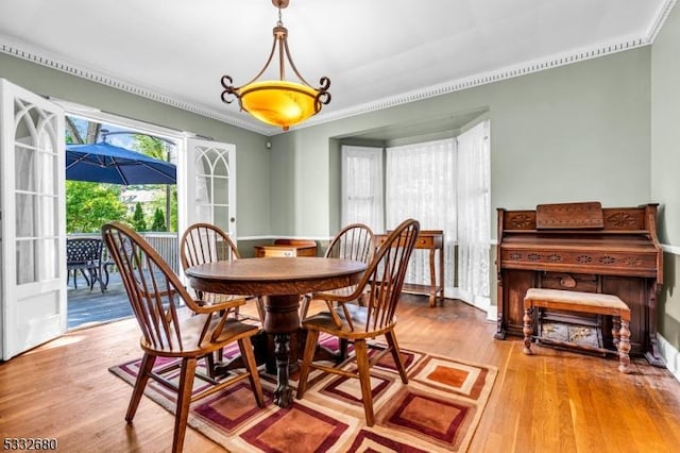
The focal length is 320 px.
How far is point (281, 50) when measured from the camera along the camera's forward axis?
2.01 metres

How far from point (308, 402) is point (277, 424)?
0.76 feet

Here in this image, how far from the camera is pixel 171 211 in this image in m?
8.43

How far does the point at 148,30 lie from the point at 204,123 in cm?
179

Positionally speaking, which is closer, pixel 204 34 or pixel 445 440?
pixel 445 440

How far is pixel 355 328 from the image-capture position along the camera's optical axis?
166cm

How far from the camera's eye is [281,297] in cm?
192

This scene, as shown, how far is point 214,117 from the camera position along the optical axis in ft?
14.1

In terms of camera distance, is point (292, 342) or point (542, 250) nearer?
point (292, 342)

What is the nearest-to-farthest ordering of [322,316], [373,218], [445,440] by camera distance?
[445,440] → [322,316] → [373,218]

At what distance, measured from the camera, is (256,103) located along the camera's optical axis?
1.91m

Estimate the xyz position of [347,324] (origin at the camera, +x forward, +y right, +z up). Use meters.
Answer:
(1.71, 0.04, -0.53)

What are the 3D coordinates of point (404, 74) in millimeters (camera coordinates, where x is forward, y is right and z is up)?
(3283, 662, 1560)

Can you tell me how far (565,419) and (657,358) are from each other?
124 centimetres

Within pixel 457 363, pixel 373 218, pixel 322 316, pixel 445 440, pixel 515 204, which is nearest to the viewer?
pixel 445 440

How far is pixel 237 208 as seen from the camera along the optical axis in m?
4.58

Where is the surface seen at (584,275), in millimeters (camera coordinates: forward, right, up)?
(2584, 1986, -401)

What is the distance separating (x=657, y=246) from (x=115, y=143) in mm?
9722

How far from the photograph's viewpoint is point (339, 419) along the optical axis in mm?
1588

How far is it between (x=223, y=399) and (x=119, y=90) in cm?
330

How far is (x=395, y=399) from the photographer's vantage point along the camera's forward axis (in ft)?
5.82

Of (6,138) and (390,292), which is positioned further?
(6,138)

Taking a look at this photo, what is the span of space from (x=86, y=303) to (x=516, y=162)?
17.6ft
